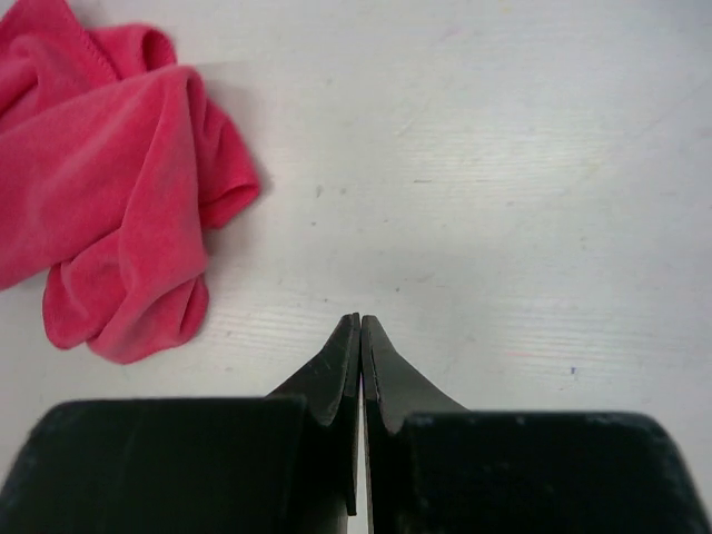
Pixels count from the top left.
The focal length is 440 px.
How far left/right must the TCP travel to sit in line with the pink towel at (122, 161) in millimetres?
Left 135 mm.
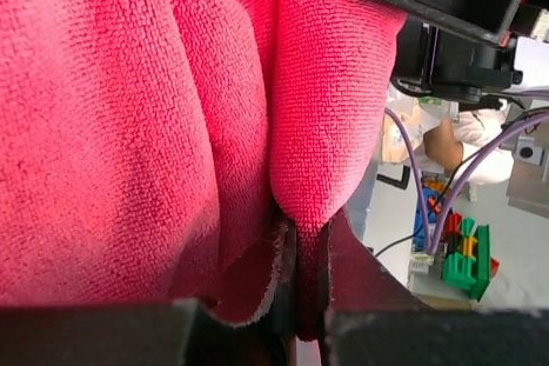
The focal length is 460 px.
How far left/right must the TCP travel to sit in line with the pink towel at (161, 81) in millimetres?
Left 32 mm.
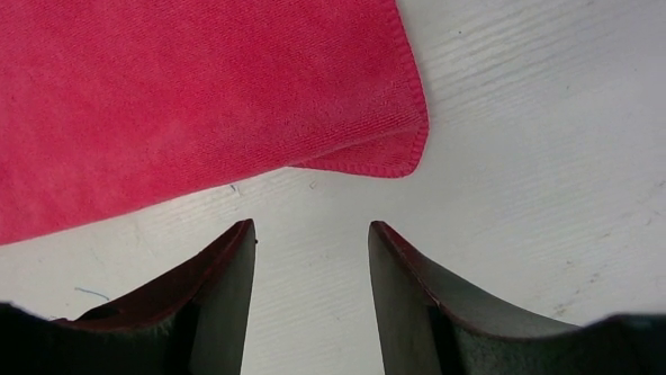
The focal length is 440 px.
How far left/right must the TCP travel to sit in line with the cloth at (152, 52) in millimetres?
Left 76 mm.
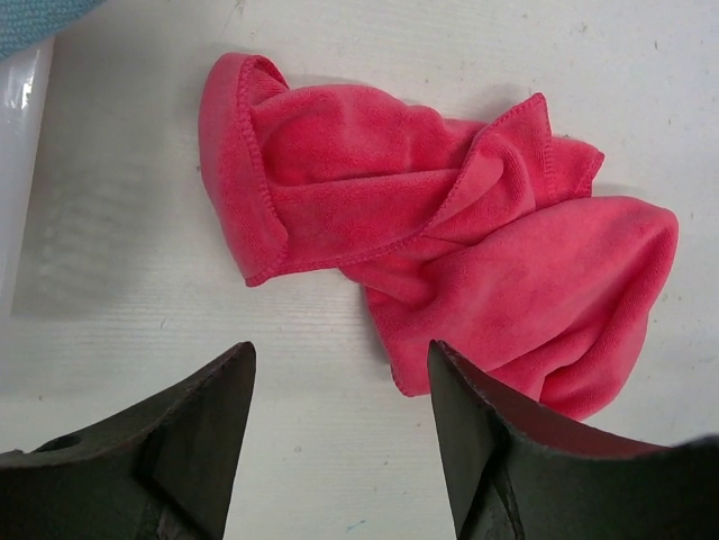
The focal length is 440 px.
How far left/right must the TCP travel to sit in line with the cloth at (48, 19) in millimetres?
Left 79 mm.
